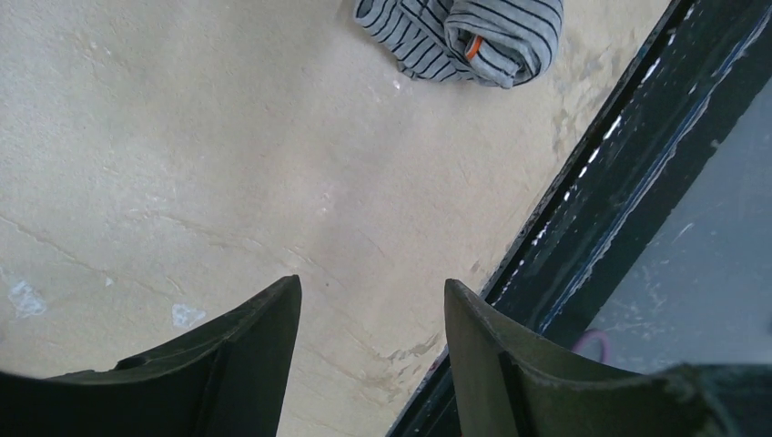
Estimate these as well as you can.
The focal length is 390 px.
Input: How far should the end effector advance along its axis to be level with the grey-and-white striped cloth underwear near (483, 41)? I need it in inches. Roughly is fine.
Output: 4 in
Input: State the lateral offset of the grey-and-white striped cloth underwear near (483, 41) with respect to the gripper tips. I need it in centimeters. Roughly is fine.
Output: Right 5 cm
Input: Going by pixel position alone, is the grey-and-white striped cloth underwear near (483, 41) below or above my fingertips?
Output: Above
